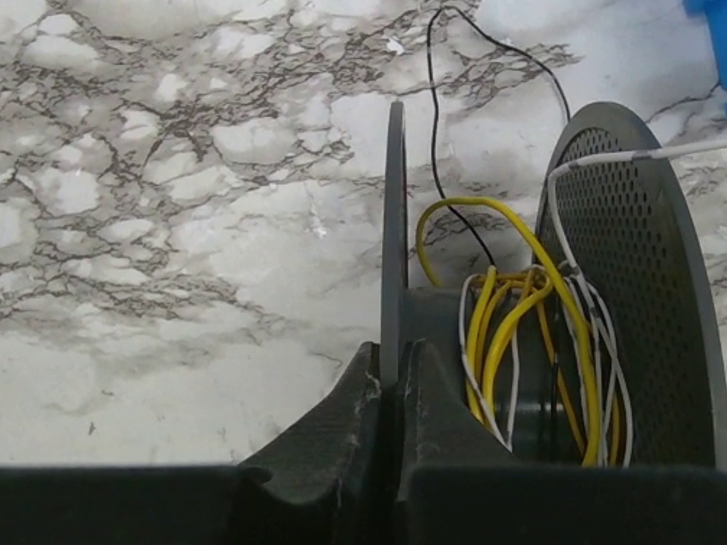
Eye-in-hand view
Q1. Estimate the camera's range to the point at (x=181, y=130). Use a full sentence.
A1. The image puts the point at (x=181, y=130) at a depth of 317 millimeters.

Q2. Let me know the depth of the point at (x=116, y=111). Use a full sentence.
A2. The point at (x=116, y=111) sits 319 millimeters from the camera.

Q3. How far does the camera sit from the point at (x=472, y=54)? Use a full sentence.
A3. In this image, the depth of the point at (x=472, y=54) is roughly 307 millimeters.

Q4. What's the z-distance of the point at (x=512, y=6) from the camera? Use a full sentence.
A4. The distance between the lens and the point at (x=512, y=6) is 305 millimeters.

